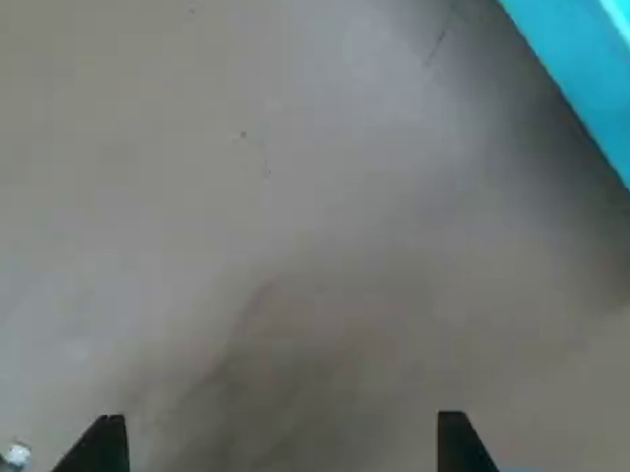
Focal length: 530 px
[request] How much left-right adjustment before the fingers are lined up with the blue box @ 599,26?
[reply] right by 12.8 centimetres
[request] If I want the jaws centered on the blue box @ 599,26 vertically in the wrist view, how far up or down do I go?
[reply] up by 13.3 centimetres
[request] Along the gripper's pointing direction, would the blue box @ 599,26 lie beyond a 3.8 centimetres advance?
[reply] yes
